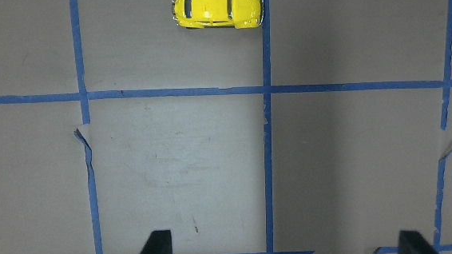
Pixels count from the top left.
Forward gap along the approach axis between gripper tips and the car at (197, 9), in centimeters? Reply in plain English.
Looking down the gripper's axis, the fingertips are behind the car at (197, 9) by 30.7 centimeters.
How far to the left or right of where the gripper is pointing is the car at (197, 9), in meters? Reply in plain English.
Laterally, the car at (197, 9) lies away from the gripper tips by 0.081 meters left.
